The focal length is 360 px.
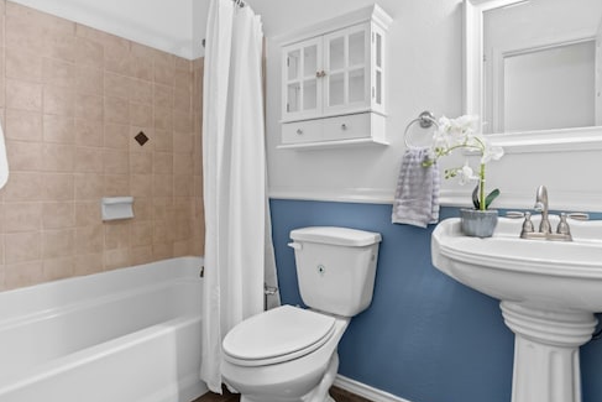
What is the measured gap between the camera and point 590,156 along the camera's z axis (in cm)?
119

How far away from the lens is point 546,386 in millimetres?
1043

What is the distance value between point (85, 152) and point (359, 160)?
1.52 metres

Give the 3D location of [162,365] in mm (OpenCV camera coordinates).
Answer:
(-618, 734, 1676)

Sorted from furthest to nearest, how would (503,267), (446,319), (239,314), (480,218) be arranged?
1. (239,314)
2. (446,319)
3. (480,218)
4. (503,267)

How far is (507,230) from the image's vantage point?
4.18 ft

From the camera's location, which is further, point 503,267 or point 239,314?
point 239,314

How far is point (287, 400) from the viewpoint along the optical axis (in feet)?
4.38

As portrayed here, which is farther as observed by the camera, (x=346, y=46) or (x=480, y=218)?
(x=346, y=46)

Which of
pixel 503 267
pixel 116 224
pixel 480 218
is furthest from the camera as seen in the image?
pixel 116 224

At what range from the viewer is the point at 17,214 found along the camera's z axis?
1821 millimetres

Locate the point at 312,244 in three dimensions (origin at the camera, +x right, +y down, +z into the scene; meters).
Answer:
(0.06, 0.20, 1.69)

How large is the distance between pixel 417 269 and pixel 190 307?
5.03 ft

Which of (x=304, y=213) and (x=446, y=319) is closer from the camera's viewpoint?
(x=446, y=319)

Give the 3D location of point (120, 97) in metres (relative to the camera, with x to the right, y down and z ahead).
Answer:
(-1.08, -0.63, 2.17)

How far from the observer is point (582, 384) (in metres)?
1.23

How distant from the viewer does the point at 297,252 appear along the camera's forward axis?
1.76 m

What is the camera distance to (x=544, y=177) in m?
1.26

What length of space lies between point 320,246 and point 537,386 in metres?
0.92

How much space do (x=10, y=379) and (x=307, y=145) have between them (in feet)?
4.69

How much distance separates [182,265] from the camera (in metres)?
2.49

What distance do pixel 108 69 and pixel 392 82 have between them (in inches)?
64.9

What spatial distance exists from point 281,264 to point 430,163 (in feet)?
3.40
